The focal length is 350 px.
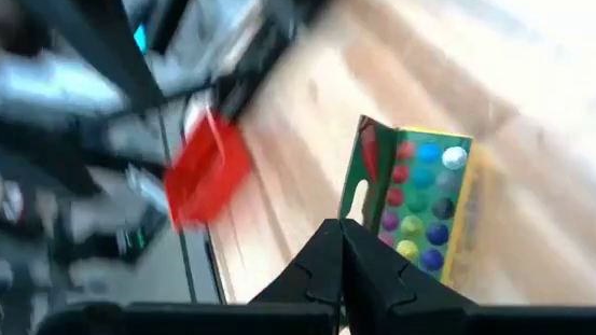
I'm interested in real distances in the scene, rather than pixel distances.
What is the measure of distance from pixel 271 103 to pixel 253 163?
0.086 metres

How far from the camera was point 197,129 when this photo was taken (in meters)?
0.527

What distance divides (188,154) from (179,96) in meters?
0.107

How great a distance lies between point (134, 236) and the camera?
27.70 inches

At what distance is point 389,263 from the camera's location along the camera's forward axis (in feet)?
0.240

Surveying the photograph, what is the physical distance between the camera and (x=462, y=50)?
0.295 m

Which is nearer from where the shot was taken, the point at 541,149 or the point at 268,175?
the point at 541,149

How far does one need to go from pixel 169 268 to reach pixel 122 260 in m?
0.128

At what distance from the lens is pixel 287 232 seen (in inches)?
16.27

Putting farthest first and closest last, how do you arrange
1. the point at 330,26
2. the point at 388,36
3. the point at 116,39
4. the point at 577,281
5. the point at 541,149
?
the point at 330,26 > the point at 388,36 > the point at 541,149 > the point at 577,281 > the point at 116,39

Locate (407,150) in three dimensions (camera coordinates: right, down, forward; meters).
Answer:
(0.046, -0.007, 0.146)

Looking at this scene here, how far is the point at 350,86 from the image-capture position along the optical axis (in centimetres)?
38.5

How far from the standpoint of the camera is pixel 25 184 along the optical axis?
134 mm

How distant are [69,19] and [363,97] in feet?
0.944

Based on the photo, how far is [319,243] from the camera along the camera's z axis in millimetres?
85

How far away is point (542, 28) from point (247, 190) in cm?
37.2

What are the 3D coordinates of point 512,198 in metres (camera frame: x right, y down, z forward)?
(0.152, 0.022, 0.243)

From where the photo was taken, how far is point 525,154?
24.3 cm

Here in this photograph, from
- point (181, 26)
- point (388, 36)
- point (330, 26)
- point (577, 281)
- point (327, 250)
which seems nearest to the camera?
point (327, 250)

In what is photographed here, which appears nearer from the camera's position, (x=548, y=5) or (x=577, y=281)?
(x=577, y=281)

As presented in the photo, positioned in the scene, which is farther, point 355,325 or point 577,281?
point 577,281

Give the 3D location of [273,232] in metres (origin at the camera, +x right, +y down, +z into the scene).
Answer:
(-0.030, 0.080, 0.432)

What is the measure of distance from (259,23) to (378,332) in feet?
1.800
